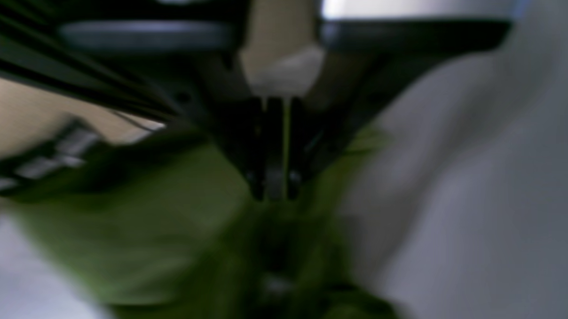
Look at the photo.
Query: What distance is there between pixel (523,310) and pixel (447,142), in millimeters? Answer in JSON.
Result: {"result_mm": 198}
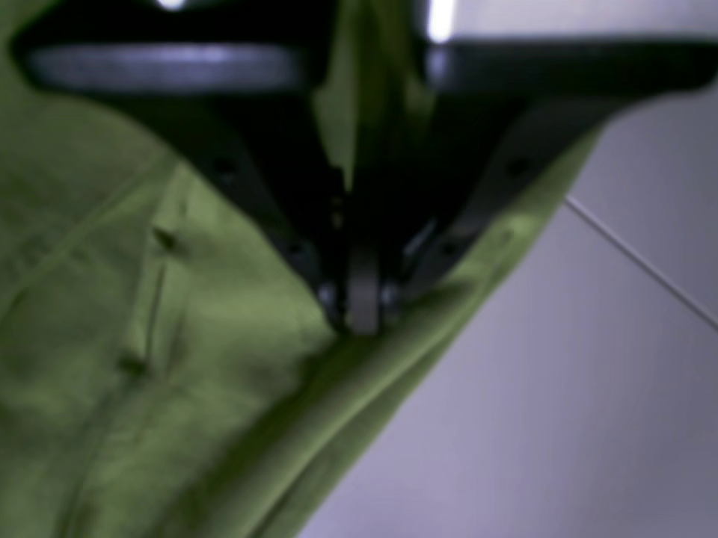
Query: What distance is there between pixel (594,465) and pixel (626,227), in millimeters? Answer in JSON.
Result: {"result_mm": 72}
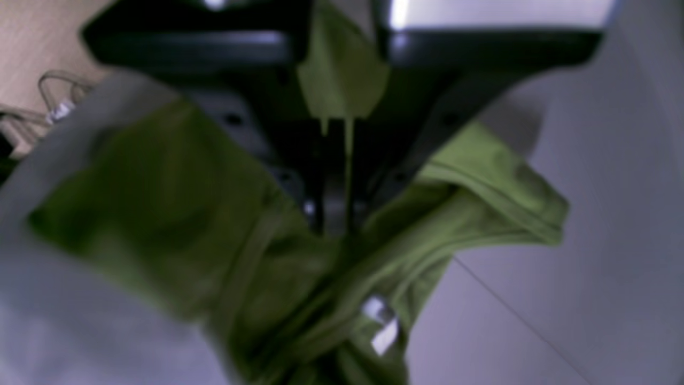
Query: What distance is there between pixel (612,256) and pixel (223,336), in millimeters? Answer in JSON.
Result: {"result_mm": 309}
